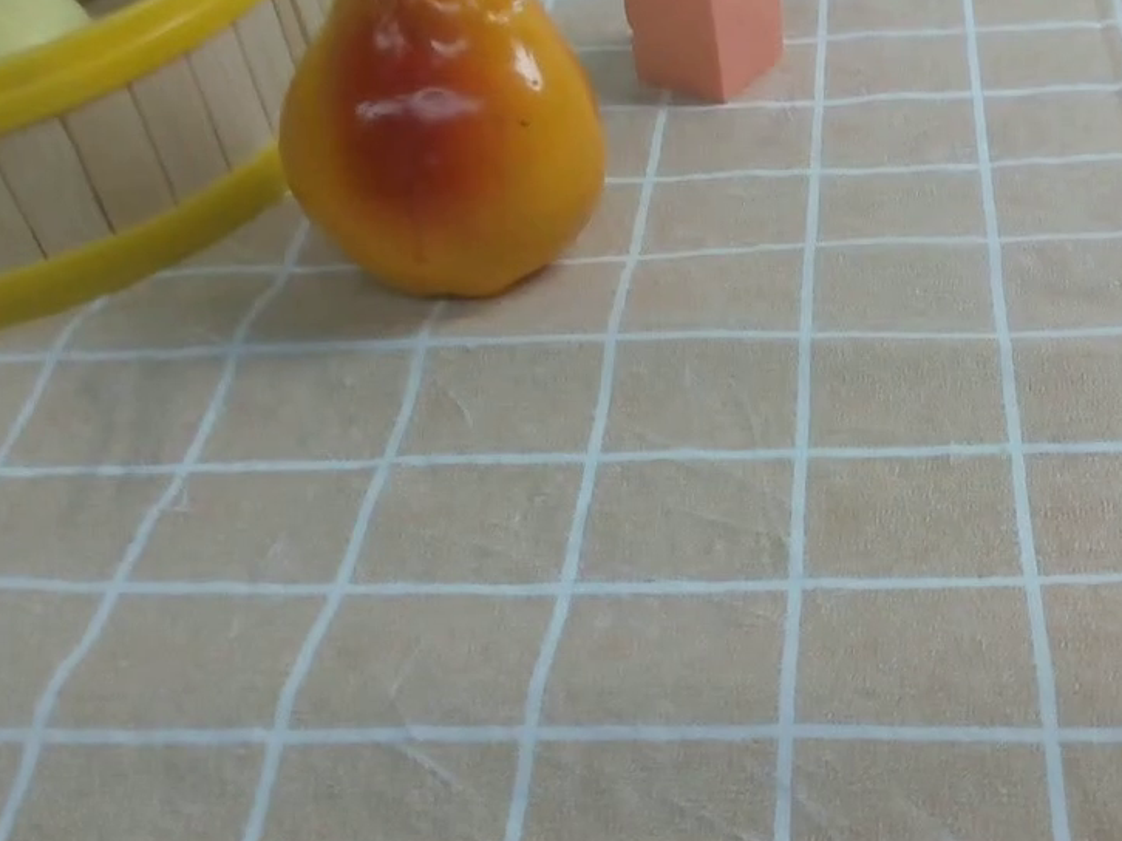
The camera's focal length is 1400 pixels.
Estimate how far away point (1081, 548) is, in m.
0.27
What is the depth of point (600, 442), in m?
0.31
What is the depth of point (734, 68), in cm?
42.8
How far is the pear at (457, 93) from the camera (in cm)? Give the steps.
Real size: about 7.6 cm
Endpoints: (307, 214), (549, 20)
Size in pixels = sqrt((549 - 307)^2 + (214 - 20)^2) = 310 px
Distance = focal length * real size / size in pixels = 1400 * 7.6 / 310 = 34.3 cm
